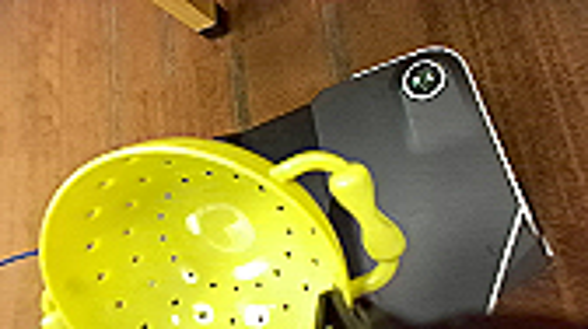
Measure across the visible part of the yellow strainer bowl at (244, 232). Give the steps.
Actual size: about 15.1 cm
Edges: (43, 232), (400, 232)
Size in pixels = 400 - 43 = 357 px
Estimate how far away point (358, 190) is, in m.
0.131
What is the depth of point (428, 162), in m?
0.407
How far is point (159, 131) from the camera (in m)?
1.088
